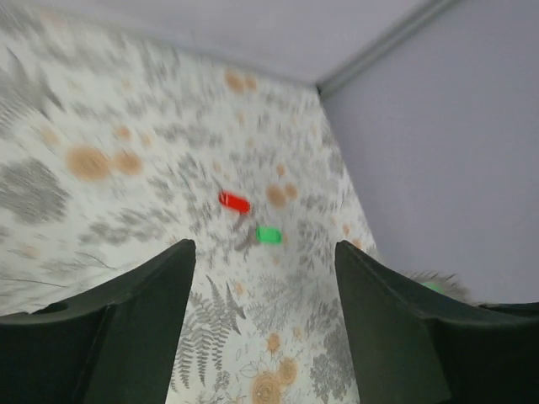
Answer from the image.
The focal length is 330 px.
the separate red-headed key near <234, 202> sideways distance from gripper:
left 4.5 centimeters
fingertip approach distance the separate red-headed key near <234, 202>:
20.3 centimeters
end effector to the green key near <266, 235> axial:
18.2 centimeters
